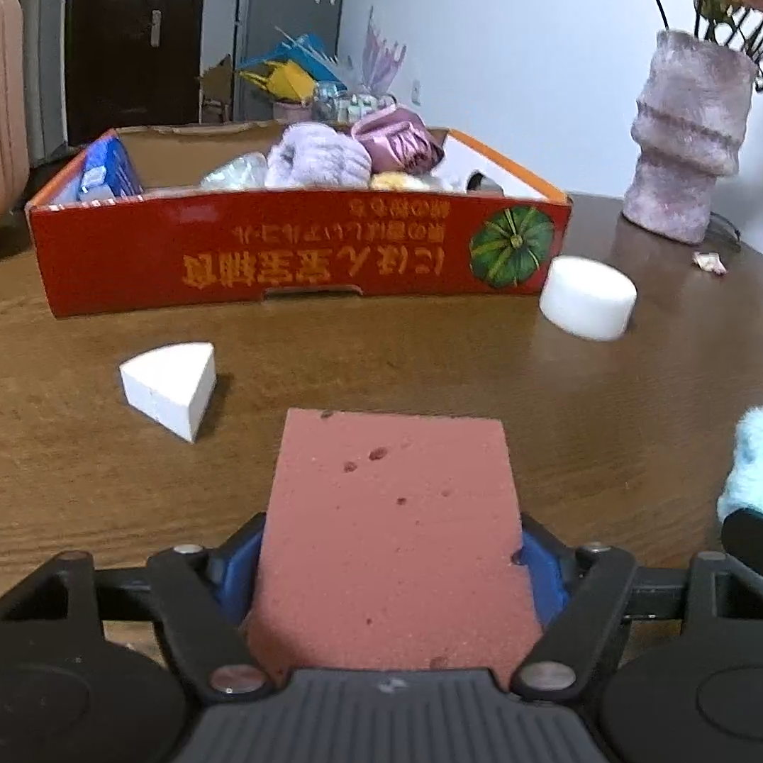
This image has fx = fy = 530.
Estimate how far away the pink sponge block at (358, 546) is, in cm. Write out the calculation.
Real span ≈ 6.3 cm
Opposite edges: (262, 544), (515, 551)
Apparent span = √((515 − 262)² + (551 − 544)²) = 253 px
Depth = focal length × real span ÷ apparent span = 530 × 6.3 ÷ 253 = 13.2 cm
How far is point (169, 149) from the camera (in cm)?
41.4
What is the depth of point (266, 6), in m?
2.144
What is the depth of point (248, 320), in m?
0.284
